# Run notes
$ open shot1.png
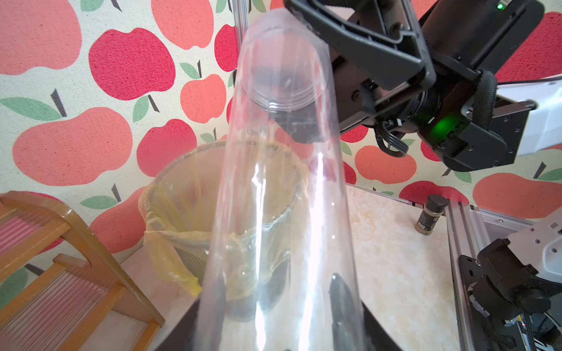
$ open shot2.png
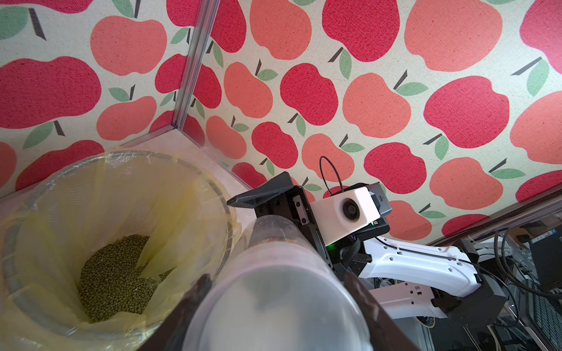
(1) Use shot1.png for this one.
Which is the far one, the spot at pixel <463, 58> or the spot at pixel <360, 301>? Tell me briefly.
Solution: It would be the spot at pixel <463, 58>.
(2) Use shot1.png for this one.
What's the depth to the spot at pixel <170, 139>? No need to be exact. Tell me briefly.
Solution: The camera is 57 centimeters from the spot at pixel <170, 139>.
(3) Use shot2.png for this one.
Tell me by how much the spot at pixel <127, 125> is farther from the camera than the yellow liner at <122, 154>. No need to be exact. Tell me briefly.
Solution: 30 centimeters more distance.
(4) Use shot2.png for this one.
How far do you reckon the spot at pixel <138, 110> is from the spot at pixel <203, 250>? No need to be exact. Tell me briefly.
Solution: About 51 centimeters, straight-line.
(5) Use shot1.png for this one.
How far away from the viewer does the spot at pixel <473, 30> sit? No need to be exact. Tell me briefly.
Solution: Roughly 13 centimeters from the viewpoint.
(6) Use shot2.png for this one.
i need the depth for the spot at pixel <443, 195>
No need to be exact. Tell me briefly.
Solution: The depth is 60 centimeters.
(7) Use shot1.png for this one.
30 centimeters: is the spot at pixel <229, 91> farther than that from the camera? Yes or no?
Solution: yes
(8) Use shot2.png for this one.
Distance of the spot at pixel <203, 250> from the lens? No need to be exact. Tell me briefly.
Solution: It's 32 centimeters away.
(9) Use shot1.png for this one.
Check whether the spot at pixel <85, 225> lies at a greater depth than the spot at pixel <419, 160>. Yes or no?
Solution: no
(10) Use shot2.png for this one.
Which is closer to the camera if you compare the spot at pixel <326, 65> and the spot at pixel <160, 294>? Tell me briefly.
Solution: The spot at pixel <160, 294>.
